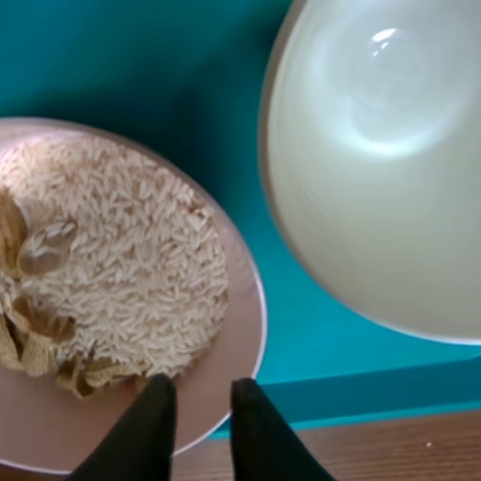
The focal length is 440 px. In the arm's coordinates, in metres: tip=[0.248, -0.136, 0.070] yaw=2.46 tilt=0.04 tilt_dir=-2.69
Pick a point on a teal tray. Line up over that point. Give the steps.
Teal tray: at (144, 68)
Where the gripper would land: (199, 278)
Error right in the image ≈ -0.017 m
Error up in the image ≈ 0.064 m
Image right, in the arm's axes = (cos(yaw), sin(yaw)) = (cos(2.46), sin(2.46)) = (-0.777, 0.630)
Image up, in the arm's axes = (-sin(yaw), cos(yaw)) = (-0.630, -0.777)
Move = error right * image right + error up * image up = -0.017 * (-0.777, 0.630) + 0.064 * (-0.630, -0.777) = (-0.027, -0.060) m
Target = tip + move = (0.248, -0.136) + (-0.027, -0.060) = (0.221, -0.196) m
Distance to move = sqrt((-0.027)^2 + (-0.060)^2) = 0.066 m
Lined up already (within 0.02 m)? 0.066 >= 0.02, so no
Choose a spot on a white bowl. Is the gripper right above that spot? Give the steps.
White bowl: at (445, 142)
Where the gripper would land: (199, 278)
Error right in the image ≈ 0.074 m
Error up in the image ≈ 0.045 m
Image right, in the arm's axes = (cos(yaw), sin(yaw)) = (cos(2.46), sin(2.46)) = (-0.777, 0.630)
Image up, in the arm's axes = (-sin(yaw), cos(yaw)) = (-0.630, -0.777)
Move = error right * image right + error up * image up = 0.074 * (-0.777, 0.630) + 0.045 * (-0.630, -0.777) = (-0.086, 0.012) m
Target = tip + move = (0.248, -0.136) + (-0.086, 0.012) = (0.162, -0.124) m
Distance to move = sqrt((-0.086)^2 + 0.012^2) = 0.087 m
Lined up (within 0.02 m)? 0.087 >= 0.02, so no
